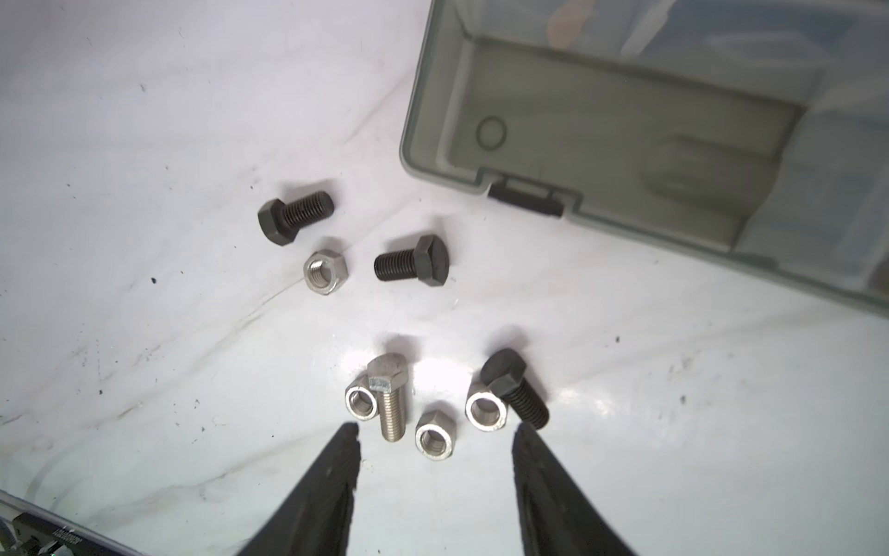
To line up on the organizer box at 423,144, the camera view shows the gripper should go up.
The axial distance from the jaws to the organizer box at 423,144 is 3 in.
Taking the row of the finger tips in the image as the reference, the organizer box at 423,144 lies above it.
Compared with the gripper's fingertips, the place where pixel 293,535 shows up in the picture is lower.
